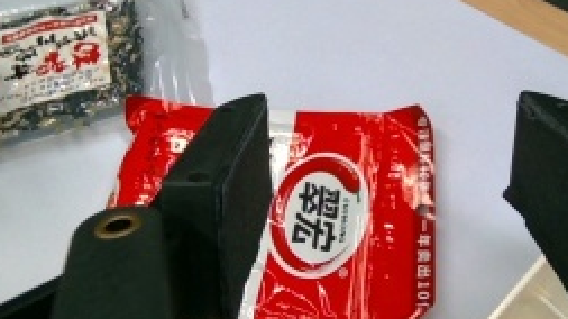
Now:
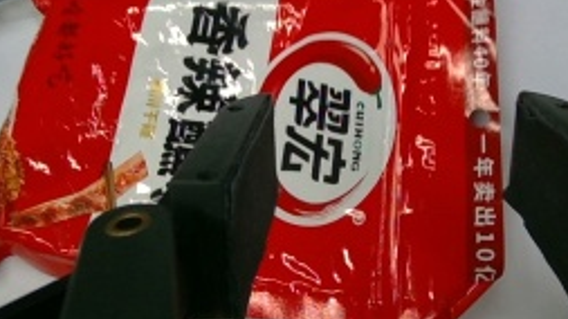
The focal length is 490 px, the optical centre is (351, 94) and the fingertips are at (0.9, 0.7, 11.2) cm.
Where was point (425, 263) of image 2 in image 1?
[384, 301]
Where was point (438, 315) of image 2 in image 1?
out of view
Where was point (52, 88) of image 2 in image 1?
[143, 180]
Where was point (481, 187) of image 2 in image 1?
[422, 253]
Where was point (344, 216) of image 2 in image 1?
[333, 272]
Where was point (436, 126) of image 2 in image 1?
[394, 215]
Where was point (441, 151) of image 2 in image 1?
[396, 230]
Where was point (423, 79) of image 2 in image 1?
[387, 185]
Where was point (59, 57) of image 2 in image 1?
[148, 159]
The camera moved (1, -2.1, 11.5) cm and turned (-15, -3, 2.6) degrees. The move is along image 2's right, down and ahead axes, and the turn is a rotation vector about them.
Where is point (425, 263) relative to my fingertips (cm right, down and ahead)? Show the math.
Same point in image 1: (384, 301)
Lens distortion: small
With the camera's turn undone = (384, 301) rotated by (15, 3, -2.6) degrees = (413, 161)
Shift in y = 161 − 263 = -102 px
Pixels from centre = 161 − 94 = 67 px
Depth = (focal length × move down − pixels from centre × move ahead) / shift = (490 × (-2.1) − 67 × 11.5) / (-102) = (-1029 − 770.5) / (-102) = -1799.5 / (-102) = 17.6 cm
Right of the camera = (x − centre x) × depth / focal length = (425 − 351) × 17.6 / 490 = 2.7 cm
Down from the camera = (y − centre y) × depth / focal length = (263 − 94) × 17.6 / 490 = 6.1 cm
From the fingertips = (right, down, depth) − fingertips = (2.7, 6.1, 17.6) − (0.9, 0.7, 11.2) = (1.8, 5.4, 6.4) cm
Between the fingers? no
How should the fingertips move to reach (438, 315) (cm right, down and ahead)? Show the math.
Same point in image 1: out of view, so can't triangulate
Depth by eye ≈ 16.8 cm
Right of the camera = (x − centre x) × depth / focal length = (438 − 351) × 16.8 / 490 = 3.0 cm
Down from the camera = (y − centre y) × depth / focal length = (315 − 94) × 16.8 / 490 = 7.6 cm
From the fingertips = (right, down, depth) − fingertips = (3.0, 7.6, 16.8) − (0.9, 0.7, 11.2) = (2.1, 6.9, 5.6) cm
Between the fingers? no
